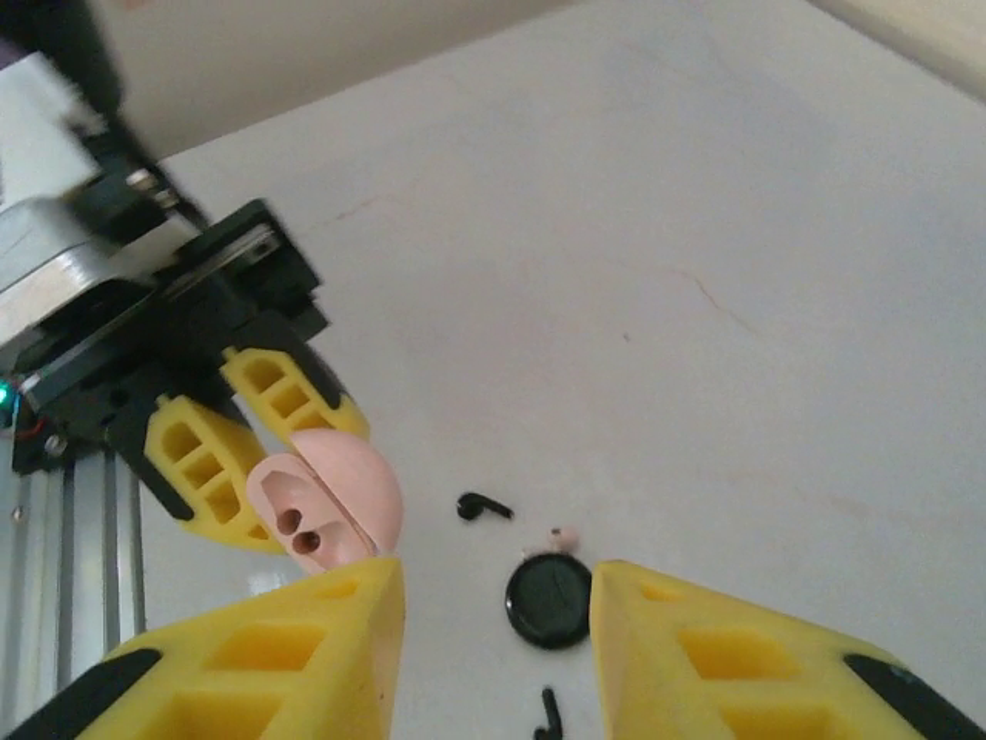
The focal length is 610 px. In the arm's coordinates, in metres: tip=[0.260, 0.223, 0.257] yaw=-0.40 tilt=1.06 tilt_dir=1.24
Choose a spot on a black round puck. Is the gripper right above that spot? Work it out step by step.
Black round puck: pixel (550, 598)
Where the gripper would land: (559, 717)
Gap right in the picture ≈ 0.000 m
Gap up in the picture ≈ 0.052 m
Picture right, in the arm's axes = (cos(yaw), sin(yaw)) = (cos(-0.40), sin(-0.40)) = (0.921, -0.389)
Picture up, in the arm's axes = (-sin(yaw), cos(yaw)) = (0.389, 0.921)
Move = gap right · picture right + gap up · picture up = 0.000 · (0.921, -0.389) + 0.052 · (0.389, 0.921) = (0.020, 0.048) m
Target = tip + move = (0.260, 0.223) + (0.020, 0.048) = (0.280, 0.271) m
Distance to move = √(0.020² + 0.048²) = 0.052 m
Lined up (within 0.02 m)? 0.052 ≥ 0.02, so no
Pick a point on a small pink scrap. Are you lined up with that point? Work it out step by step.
Small pink scrap: pixel (555, 540)
Where the gripper would land: (559, 717)
Gap right in the picture ≈ 0.003 m
Gap up in the picture ≈ 0.086 m
Picture right, in the arm's axes = (cos(yaw), sin(yaw)) = (cos(-0.40), sin(-0.40)) = (0.921, -0.389)
Picture up, in the arm's axes = (-sin(yaw), cos(yaw)) = (0.389, 0.921)
Move = gap right · picture right + gap up · picture up = 0.003 · (0.921, -0.389) + 0.086 · (0.389, 0.921) = (0.036, 0.078) m
Target = tip + move = (0.260, 0.223) + (0.036, 0.078) = (0.296, 0.301) m
Distance to move = √(0.036² + 0.078²) = 0.086 m
Lined up (within 0.02 m)? 0.086 ≥ 0.02, so no
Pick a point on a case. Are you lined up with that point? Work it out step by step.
Case: pixel (327, 511)
Where the gripper would land: (559, 717)
Gap right in the picture ≈ -0.060 m
Gap up in the picture ≈ 0.041 m
Picture right, in the arm's axes = (cos(yaw), sin(yaw)) = (cos(-0.40), sin(-0.40)) = (0.921, -0.389)
Picture up, in the arm's axes = (-sin(yaw), cos(yaw)) = (0.389, 0.921)
Move = gap right · picture right + gap up · picture up = -0.060 · (0.921, -0.389) + 0.041 · (0.389, 0.921) = (-0.039, 0.061) m
Target = tip + move = (0.260, 0.223) + (-0.039, 0.061) = (0.221, 0.284) m
Distance to move = √((-0.039)² + 0.061²) = 0.072 m
Lined up (within 0.02 m)? 0.072 ≥ 0.02, so no
